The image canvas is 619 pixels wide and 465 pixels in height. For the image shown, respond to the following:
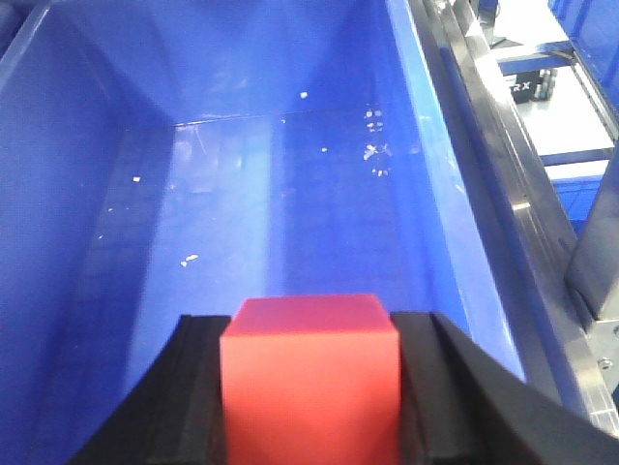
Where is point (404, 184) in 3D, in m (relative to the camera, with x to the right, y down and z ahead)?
(0.080, -0.028, 0.413)

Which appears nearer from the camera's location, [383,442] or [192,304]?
[383,442]

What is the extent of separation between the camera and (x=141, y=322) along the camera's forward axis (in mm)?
433

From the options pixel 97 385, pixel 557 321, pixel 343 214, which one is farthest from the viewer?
pixel 343 214

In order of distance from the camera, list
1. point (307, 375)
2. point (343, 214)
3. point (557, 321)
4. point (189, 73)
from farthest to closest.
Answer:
point (189, 73), point (343, 214), point (557, 321), point (307, 375)

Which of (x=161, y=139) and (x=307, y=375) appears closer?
(x=307, y=375)

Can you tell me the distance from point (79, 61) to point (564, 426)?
55.5 centimetres

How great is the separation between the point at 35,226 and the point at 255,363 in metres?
0.393

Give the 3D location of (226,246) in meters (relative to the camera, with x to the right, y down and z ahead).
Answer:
(-0.084, 0.029, 0.476)

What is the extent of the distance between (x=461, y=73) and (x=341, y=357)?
1.871 feet

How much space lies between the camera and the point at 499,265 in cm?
43.8

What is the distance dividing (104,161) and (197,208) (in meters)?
0.127

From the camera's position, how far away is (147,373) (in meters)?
0.090

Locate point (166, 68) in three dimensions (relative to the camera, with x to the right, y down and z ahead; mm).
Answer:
(-162, -167, 537)

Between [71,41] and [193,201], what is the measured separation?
20.4 cm

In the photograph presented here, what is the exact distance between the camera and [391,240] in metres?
0.460

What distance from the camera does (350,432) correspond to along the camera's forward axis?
9.3cm

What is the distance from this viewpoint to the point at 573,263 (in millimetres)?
381

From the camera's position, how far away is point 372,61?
0.529m

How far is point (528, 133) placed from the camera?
0.530 m

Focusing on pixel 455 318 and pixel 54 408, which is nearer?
pixel 455 318

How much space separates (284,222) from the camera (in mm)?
488

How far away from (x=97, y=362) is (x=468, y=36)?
23.29 inches
